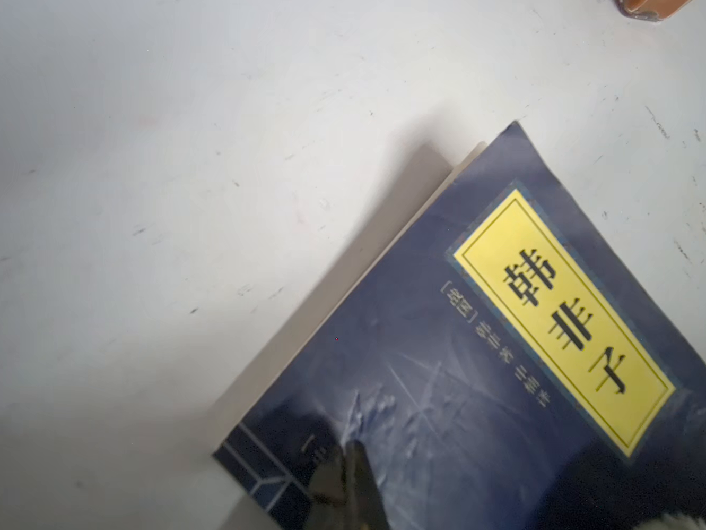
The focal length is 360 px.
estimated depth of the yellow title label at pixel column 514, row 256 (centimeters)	12
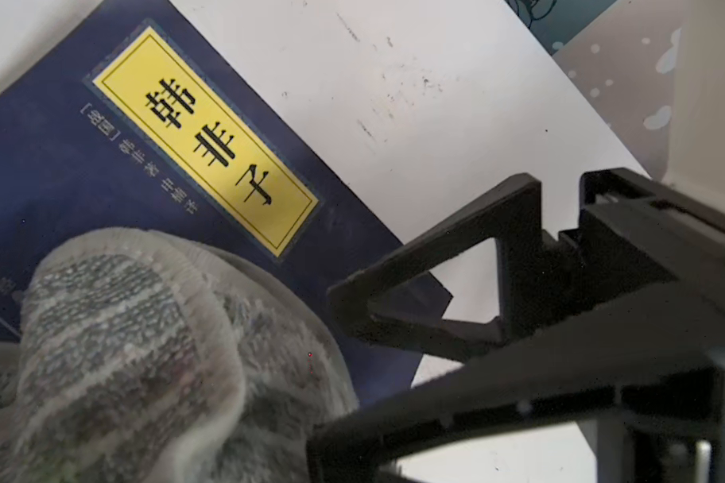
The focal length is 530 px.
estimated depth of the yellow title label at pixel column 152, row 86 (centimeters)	20
